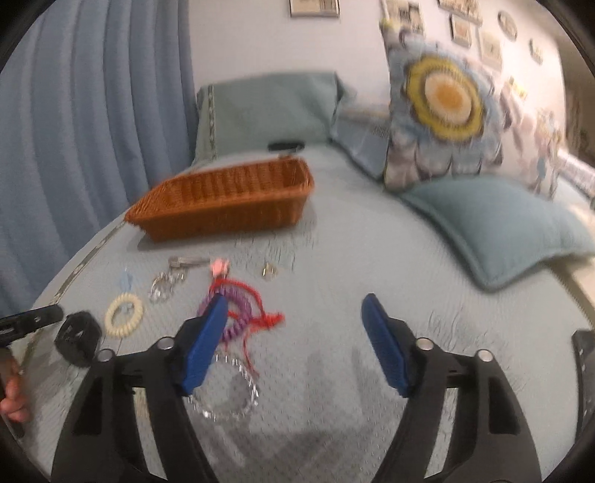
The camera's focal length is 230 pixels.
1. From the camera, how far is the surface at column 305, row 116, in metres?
1.072 metres
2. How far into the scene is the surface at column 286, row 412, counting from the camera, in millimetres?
121 millimetres
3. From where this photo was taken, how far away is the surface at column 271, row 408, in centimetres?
12.4 centimetres
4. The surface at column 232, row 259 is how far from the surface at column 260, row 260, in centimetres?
3.6 centimetres
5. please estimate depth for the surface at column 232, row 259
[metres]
0.269 metres
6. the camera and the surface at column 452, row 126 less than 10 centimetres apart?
no
